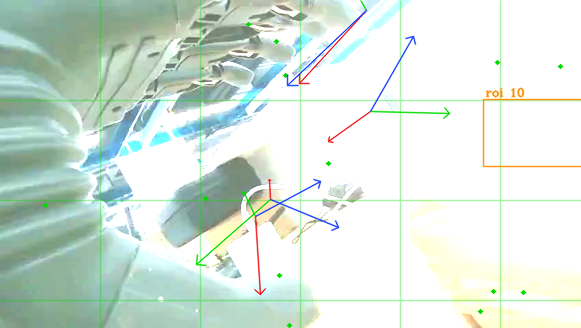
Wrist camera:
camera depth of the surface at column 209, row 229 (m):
0.53
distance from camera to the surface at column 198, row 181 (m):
0.55
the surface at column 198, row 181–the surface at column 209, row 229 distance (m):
0.09
